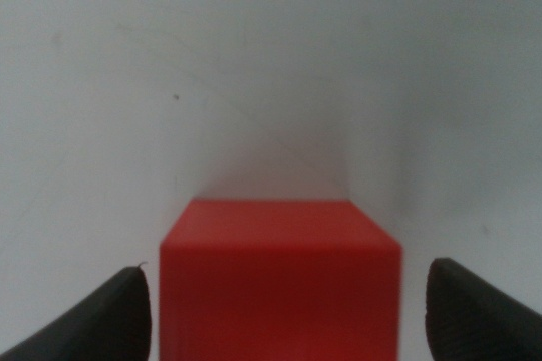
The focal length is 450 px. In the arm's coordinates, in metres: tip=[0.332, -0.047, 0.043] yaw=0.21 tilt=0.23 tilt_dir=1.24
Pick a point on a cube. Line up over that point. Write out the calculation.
Cube: pixel (280, 281)
Where the gripper would land: (286, 299)
Gap right in the picture ≈ -0.003 m
Gap up in the picture ≈ 0.010 m
Picture right, in the arm's axes = (cos(yaw), sin(yaw)) = (cos(0.21), sin(0.21)) = (0.978, 0.208)
Picture up, in the arm's axes = (-sin(yaw), cos(yaw)) = (-0.208, 0.978)
Move = gap right × picture right + gap up × picture up = -0.003 × (0.978, 0.208) + 0.010 × (-0.208, 0.978) = (-0.005, 0.009) m
Target = tip + move = (0.332, -0.047) + (-0.005, 0.009) = (0.327, -0.038) m
Length of the move = √((-0.005)² + 0.009²) = 0.010 m
Lined up to begin with (within 0.02 m)? 0.010 < 0.02, so yes
